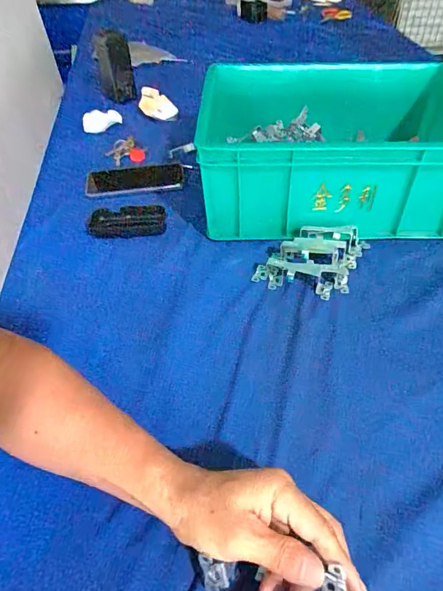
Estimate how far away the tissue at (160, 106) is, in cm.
84.6
